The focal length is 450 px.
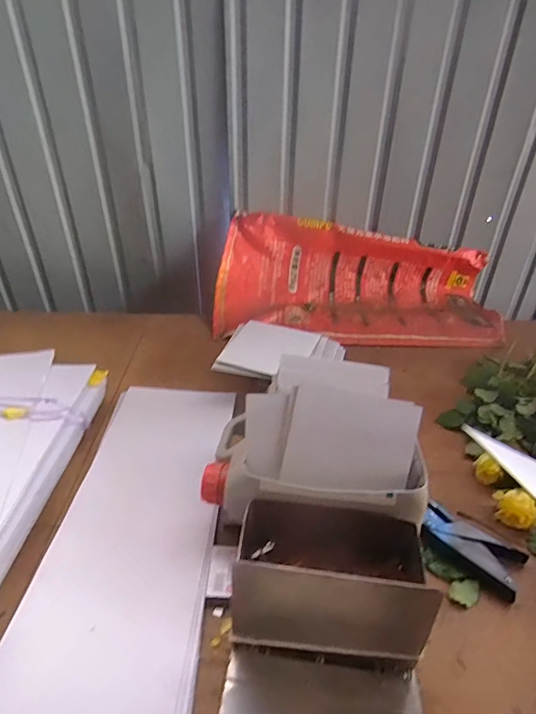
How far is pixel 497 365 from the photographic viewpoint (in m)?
0.953

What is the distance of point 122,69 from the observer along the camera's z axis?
1011 mm

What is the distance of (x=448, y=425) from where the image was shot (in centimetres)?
82.6

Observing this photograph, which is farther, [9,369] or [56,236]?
[56,236]

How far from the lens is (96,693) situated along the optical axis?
482mm

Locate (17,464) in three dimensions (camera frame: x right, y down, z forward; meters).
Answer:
(-0.365, 0.157, 0.663)

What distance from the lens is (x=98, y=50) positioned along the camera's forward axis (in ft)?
3.266

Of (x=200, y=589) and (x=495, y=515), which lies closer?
(x=200, y=589)

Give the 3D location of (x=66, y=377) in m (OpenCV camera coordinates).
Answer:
(-0.363, 0.036, 0.819)

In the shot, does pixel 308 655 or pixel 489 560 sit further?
pixel 489 560

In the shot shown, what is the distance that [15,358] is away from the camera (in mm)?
861

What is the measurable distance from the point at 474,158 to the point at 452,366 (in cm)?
60.0

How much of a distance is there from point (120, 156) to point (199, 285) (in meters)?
0.378

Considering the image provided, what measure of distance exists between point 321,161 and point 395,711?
111.8cm

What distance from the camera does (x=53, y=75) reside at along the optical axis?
1.035 metres

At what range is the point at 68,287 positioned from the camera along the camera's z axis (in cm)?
132.4

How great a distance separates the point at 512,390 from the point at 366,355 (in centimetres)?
29.9

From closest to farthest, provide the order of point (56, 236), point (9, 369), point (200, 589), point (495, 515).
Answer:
point (200, 589) → point (495, 515) → point (9, 369) → point (56, 236)

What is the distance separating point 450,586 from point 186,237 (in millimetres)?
1001

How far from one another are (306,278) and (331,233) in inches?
5.28

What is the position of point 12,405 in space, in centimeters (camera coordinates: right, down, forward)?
(-41.7, 7.9, 74.1)

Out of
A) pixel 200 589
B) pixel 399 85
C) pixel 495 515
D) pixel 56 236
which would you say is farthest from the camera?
pixel 56 236

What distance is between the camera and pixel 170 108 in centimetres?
106.0
